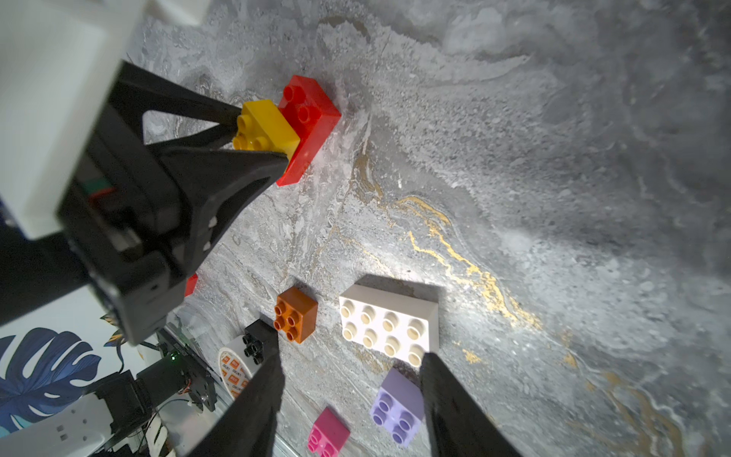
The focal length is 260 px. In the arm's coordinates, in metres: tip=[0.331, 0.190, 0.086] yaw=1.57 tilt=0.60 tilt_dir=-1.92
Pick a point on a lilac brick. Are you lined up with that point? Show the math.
Lilac brick: pixel (397, 411)
Spot straight below the gripper: (425, 280)
Gap right in the picture ≈ -0.007 m
Gap up in the picture ≈ -0.087 m
Picture right, in the arm's axes = (cos(yaw), sin(yaw)) = (cos(1.57), sin(1.57)) = (0.001, 1.000)
Picture up, in the arm's axes = (-sin(yaw), cos(yaw)) = (-1.000, 0.001)
Move = gap right * picture right + gap up * picture up = -0.007 * (0.001, 1.000) + (-0.087) * (-1.000, 0.001) = (0.087, -0.007) m
Target = tip + move = (0.331, 0.190) + (0.087, -0.007) = (0.418, 0.183) m
Distance to move = sqrt(0.087^2 + (-0.007)^2) = 0.087 m
Lined up (within 0.02 m)? 0.087 >= 0.02, so no
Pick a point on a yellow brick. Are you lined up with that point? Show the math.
Yellow brick: pixel (265, 129)
Spot straight below the gripper: (425, 280)
Gap right in the picture ≈ -0.093 m
Gap up in the picture ≈ 0.084 m
Picture right, in the arm's axes = (cos(yaw), sin(yaw)) = (cos(1.57), sin(1.57)) = (0.001, 1.000)
Picture up, in the arm's axes = (-sin(yaw), cos(yaw)) = (-1.000, 0.001)
Move = gap right * picture right + gap up * picture up = -0.093 * (0.001, 1.000) + 0.084 * (-1.000, 0.001) = (-0.084, -0.093) m
Target = tip + move = (0.331, 0.190) + (-0.084, -0.093) = (0.247, 0.097) m
Distance to move = sqrt((-0.084)^2 + (-0.093)^2) = 0.125 m
Lined up (within 0.02 m)? 0.125 >= 0.02, so no
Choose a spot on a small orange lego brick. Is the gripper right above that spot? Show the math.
Small orange lego brick: pixel (295, 308)
Spot straight below the gripper: (425, 280)
Gap right in the picture ≈ -0.102 m
Gap up in the picture ≈ -0.047 m
Picture right, in the arm's axes = (cos(yaw), sin(yaw)) = (cos(1.57), sin(1.57)) = (0.001, 1.000)
Picture up, in the arm's axes = (-sin(yaw), cos(yaw)) = (-1.000, 0.001)
Move = gap right * picture right + gap up * picture up = -0.102 * (0.001, 1.000) + (-0.047) * (-1.000, 0.001) = (0.047, -0.102) m
Target = tip + move = (0.331, 0.190) + (0.047, -0.102) = (0.378, 0.088) m
Distance to move = sqrt(0.047^2 + (-0.102)^2) = 0.112 m
Lined up (within 0.02 m)? 0.112 >= 0.02, so no
